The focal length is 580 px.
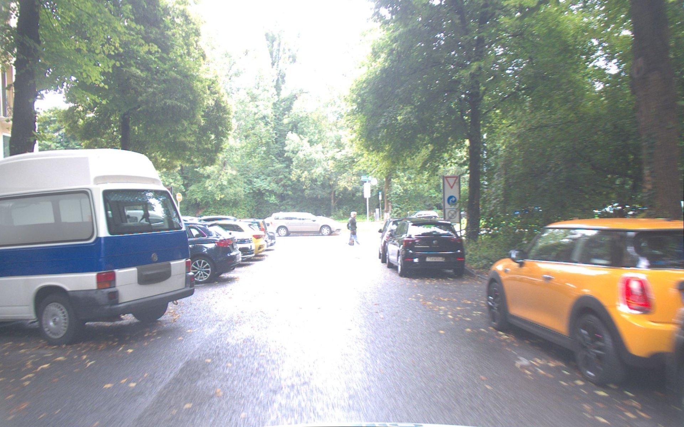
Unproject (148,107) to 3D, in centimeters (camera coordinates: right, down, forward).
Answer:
(-682, -334, 1972)

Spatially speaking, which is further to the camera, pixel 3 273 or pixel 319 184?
pixel 319 184

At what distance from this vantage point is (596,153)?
59.1 ft

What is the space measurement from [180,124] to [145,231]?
1215cm

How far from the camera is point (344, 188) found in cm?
7134

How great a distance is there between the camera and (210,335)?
721cm

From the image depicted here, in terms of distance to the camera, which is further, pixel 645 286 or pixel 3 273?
pixel 3 273

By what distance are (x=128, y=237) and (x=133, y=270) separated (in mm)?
400

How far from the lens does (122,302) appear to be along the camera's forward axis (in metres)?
6.89

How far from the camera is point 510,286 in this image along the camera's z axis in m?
7.19

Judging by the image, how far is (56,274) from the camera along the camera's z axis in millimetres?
6923

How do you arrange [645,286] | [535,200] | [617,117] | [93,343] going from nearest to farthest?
1. [645,286]
2. [93,343]
3. [617,117]
4. [535,200]

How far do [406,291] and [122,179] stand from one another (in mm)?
5994

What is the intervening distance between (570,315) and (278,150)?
239 feet

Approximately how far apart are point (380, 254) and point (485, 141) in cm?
587

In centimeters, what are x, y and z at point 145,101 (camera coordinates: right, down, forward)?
(-699, -356, 1989)

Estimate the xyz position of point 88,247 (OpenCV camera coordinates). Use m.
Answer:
(-3.08, 0.42, 6.82)

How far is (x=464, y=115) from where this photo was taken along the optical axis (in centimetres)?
2154

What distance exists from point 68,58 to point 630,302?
541 inches

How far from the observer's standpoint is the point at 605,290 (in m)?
5.12

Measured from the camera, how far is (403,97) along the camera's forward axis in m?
20.6

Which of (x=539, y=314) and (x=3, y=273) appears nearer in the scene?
(x=539, y=314)

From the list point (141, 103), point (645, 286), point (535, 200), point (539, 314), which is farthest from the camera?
point (141, 103)
